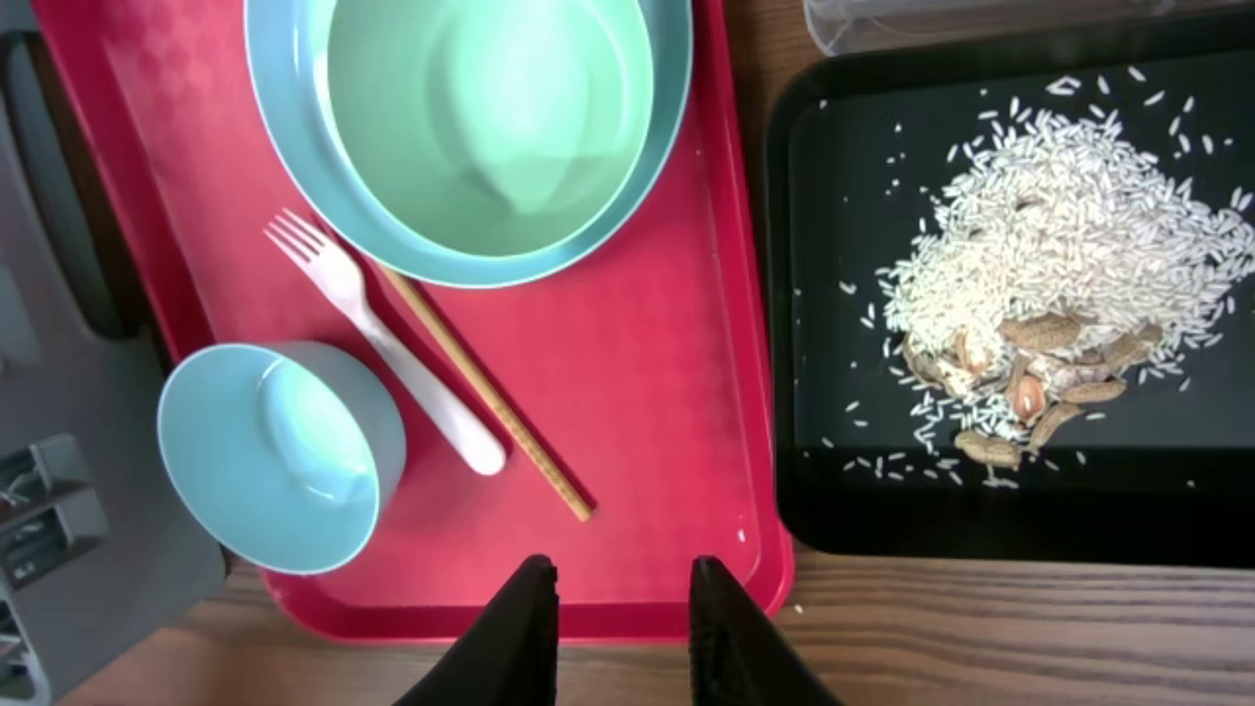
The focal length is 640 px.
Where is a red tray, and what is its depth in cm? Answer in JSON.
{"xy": [667, 353], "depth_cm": 28.7}
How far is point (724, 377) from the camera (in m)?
0.285
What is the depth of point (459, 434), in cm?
31.4
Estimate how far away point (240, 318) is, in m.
0.330
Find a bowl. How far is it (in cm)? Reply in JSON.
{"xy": [275, 452], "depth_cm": 34.9}
